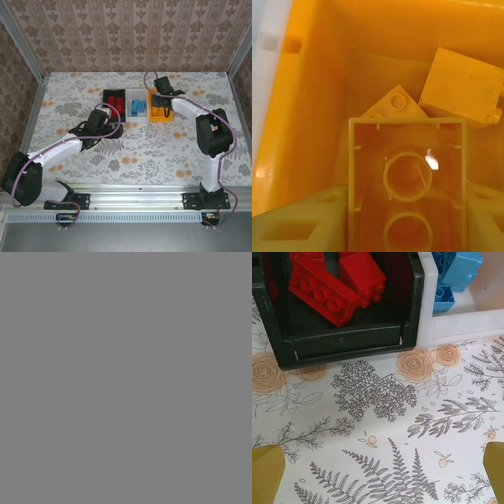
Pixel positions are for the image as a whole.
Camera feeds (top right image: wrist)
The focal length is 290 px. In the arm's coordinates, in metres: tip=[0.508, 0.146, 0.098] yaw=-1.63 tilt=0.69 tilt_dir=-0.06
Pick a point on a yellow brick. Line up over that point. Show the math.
Yellow brick: at (407, 191)
Where the gripper would land: (405, 196)
Gap right in the picture ~ 0.000 m
Gap up in the picture ~ 0.003 m
Picture right, in the arm's axes = (cos(yaw), sin(yaw)) = (cos(-1.63), sin(-1.63)) = (-0.059, -0.998)
Picture up, in the arm's axes = (-sin(yaw), cos(yaw)) = (0.998, -0.059)
Move = gap right * picture right + gap up * picture up = 0.000 * (-0.059, -0.998) + 0.003 * (0.998, -0.059) = (0.003, 0.000) m
Goal = tip + move = (0.508, 0.146) + (0.003, 0.000) = (0.511, 0.146) m
Length of the move = sqrt(0.003**2 + 0.000**2) = 0.003 m
Lined up to begin with (within 0.02 m)? 0.003 < 0.02, so yes
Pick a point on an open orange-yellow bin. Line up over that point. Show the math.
Open orange-yellow bin: at (312, 96)
Where the gripper would land: (405, 196)
Gap right in the picture ~ -0.037 m
Gap up in the picture ~ 0.038 m
Picture right, in the arm's axes = (cos(yaw), sin(yaw)) = (cos(-1.63), sin(-1.63)) = (-0.059, -0.998)
Picture up, in the arm's axes = (-sin(yaw), cos(yaw)) = (0.998, -0.059)
Move = gap right * picture right + gap up * picture up = -0.037 * (-0.059, -0.998) + 0.038 * (0.998, -0.059) = (0.040, 0.035) m
Goal = tip + move = (0.508, 0.146) + (0.040, 0.035) = (0.548, 0.181) m
Length of the move = sqrt(0.040**2 + 0.035**2) = 0.053 m
Lined up to begin with (within 0.02 m)? 0.053 >= 0.02, so no
